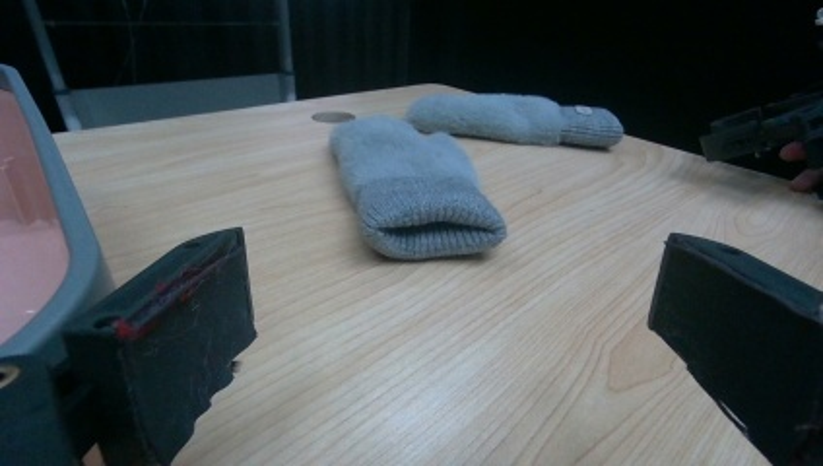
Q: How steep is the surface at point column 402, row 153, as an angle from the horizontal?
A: 7°
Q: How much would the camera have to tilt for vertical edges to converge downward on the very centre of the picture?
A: 60°
